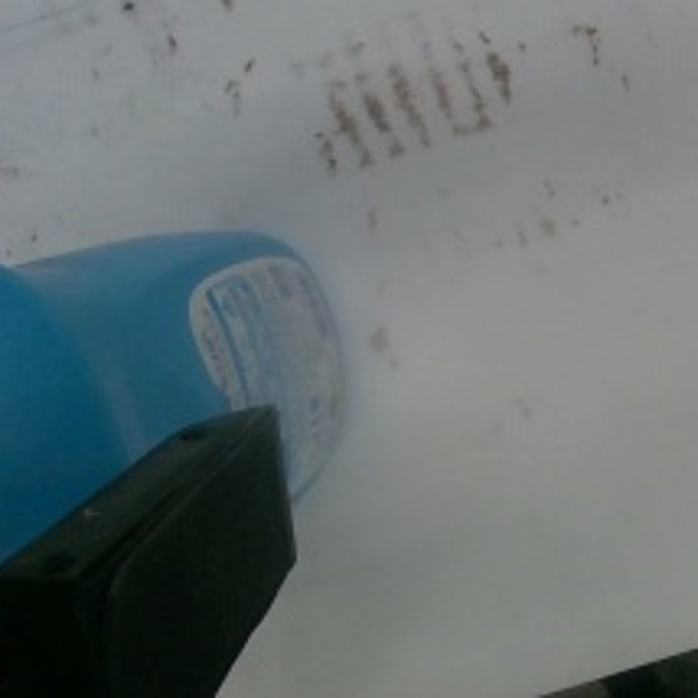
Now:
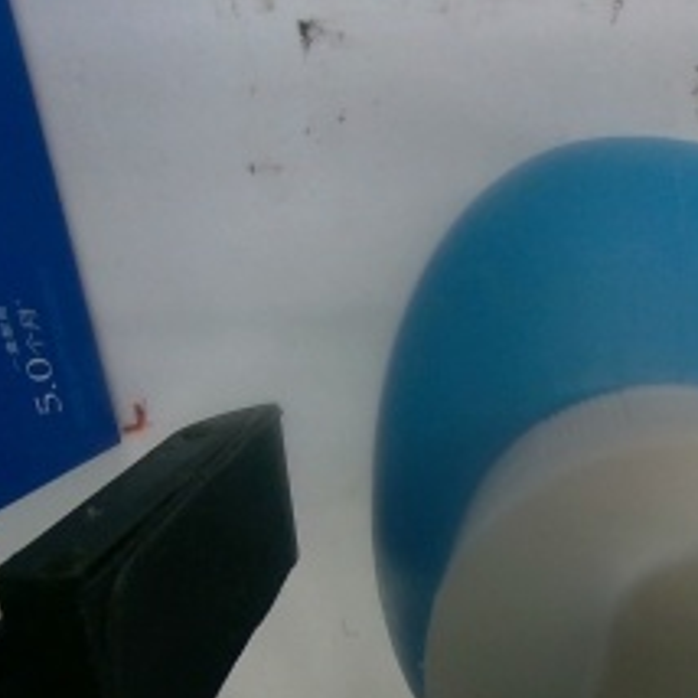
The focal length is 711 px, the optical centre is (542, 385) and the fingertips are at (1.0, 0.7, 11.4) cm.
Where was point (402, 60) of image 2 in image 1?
[71, 180]
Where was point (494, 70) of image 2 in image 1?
[149, 172]
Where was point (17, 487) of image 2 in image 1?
out of view
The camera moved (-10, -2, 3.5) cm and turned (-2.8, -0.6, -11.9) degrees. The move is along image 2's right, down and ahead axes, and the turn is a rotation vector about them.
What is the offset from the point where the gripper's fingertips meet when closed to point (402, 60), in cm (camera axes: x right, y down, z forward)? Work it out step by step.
Same point in image 1: (71, 180)
Lens distortion: small
Corrected for the turn = (71, 180) rotated by (2.8, 0.6, 11.9) degrees = (129, 50)
Shift in x = 129 - 402 = -273 px
Pixels from centre = 129 - 542 = -413 px
Depth = (focal length * move right - pixels from centre * move ahead) / shift = (711 * (-10) - (-413) * 3.5) / (-273) = (-7110 - (-1445.5)) / (-273) = -5664.5 / (-273) = 20.7 cm
Right of the camera = (x - centre x) * depth / focal length = (402 - 542) * 20.7 / 711 = -4.1 cm
Down from the camera = (y - centre y) * depth / focal length = (60 - 385) * 20.7 / 711 = -9.5 cm
From the fingertips = (right, down, depth) - fingertips = (-4.1, -9.5, 20.7) - (1.0, 0.7, 11.4) = (-5.1, -10.2, 9.3) cm
Between the fingers? no
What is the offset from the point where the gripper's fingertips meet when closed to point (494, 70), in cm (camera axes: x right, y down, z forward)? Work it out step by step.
Same point in image 1: (149, 172)
Lens distortion: small
Corrected for the turn = (149, 172) rotated by (2.8, 0.6, 11.9) degrees = (208, 58)
Shift in x = 208 - 494 = -286 px
Pixels from centre = 208 - 542 = -334 px
Depth = (focal length * move right - pixels from centre * move ahead) / shift = (711 * (-10) - (-334) * 3.5) / (-286) = (-7110 - (-1169)) / (-286) = -5941 / (-286) = 20.8 cm
Right of the camera = (x - centre x) * depth / focal length = (494 - 542) * 20.8 / 711 = -1.4 cm
Down from the camera = (y - centre y) * depth / focal length = (70 - 385) * 20.8 / 711 = -9.2 cm
From the fingertips = (right, down, depth) - fingertips = (-1.4, -9.2, 20.8) - (1.0, 0.7, 11.4) = (-2.4, -9.9, 9.4) cm
Between the fingers? no
